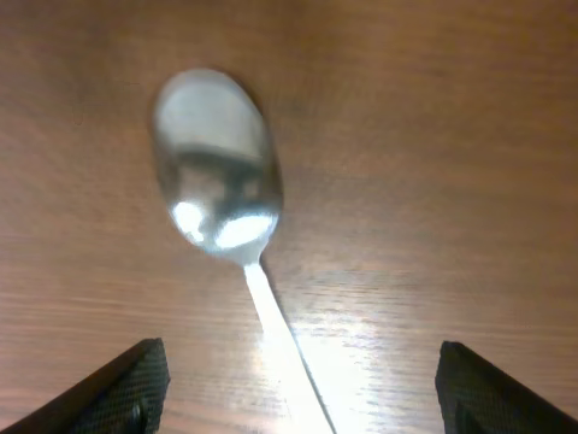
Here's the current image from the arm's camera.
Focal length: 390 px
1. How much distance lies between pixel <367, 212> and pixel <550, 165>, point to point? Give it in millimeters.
Around 78 mm
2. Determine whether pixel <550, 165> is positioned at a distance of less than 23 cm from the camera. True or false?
True
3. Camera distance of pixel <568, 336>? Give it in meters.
Around 0.19 m
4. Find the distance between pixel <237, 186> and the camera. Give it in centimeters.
Around 14 cm
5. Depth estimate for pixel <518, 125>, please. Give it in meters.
Around 0.15 m
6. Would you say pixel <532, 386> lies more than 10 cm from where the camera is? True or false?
True
